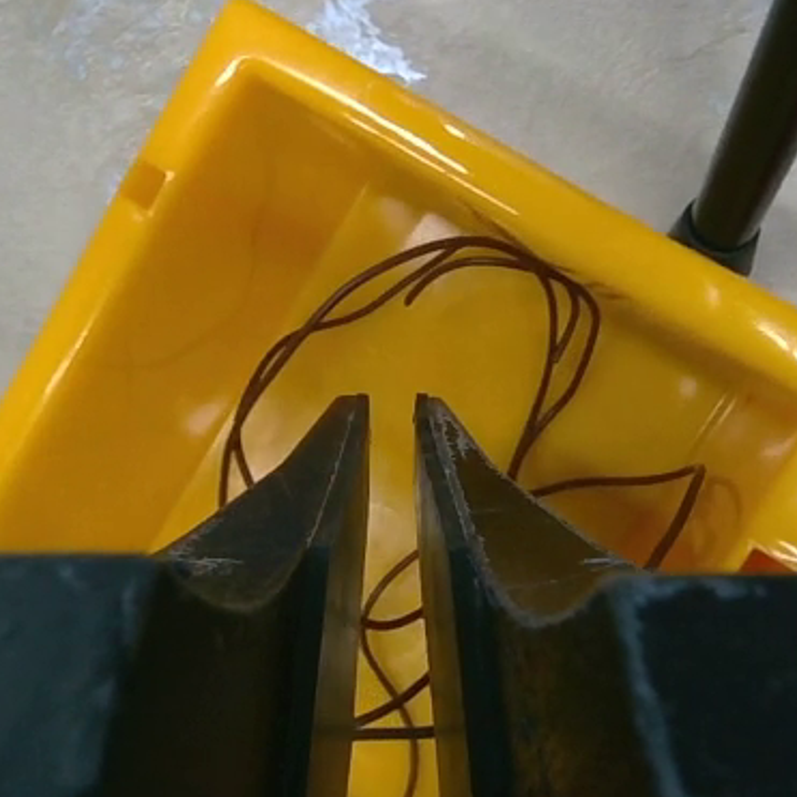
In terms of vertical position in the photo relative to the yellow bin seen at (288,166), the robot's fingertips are further down.
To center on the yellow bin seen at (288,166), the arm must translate left.
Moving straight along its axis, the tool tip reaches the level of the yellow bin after 1.7 inches.
